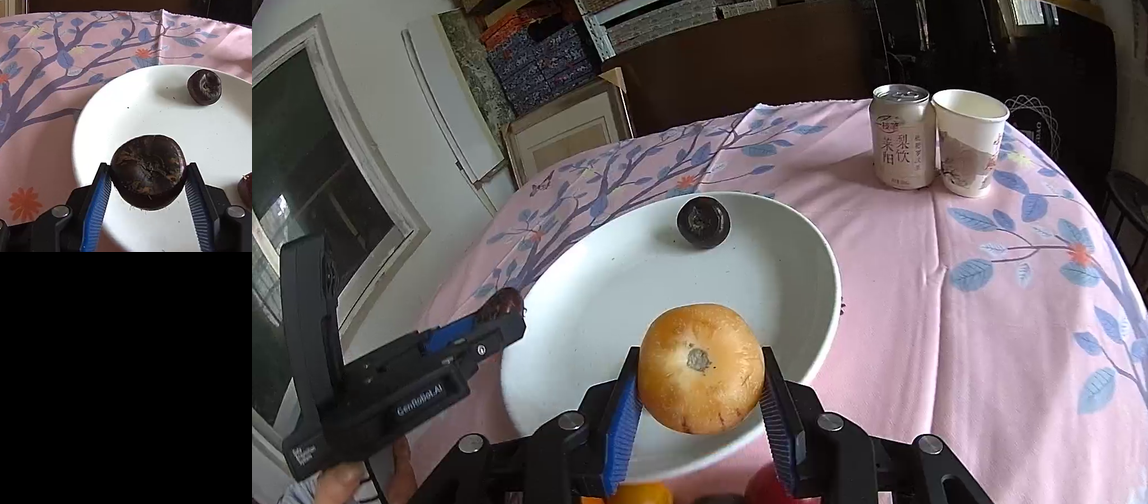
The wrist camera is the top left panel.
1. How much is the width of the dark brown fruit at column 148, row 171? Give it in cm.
3.8 cm.
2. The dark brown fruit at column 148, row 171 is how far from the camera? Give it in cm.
11.1 cm.
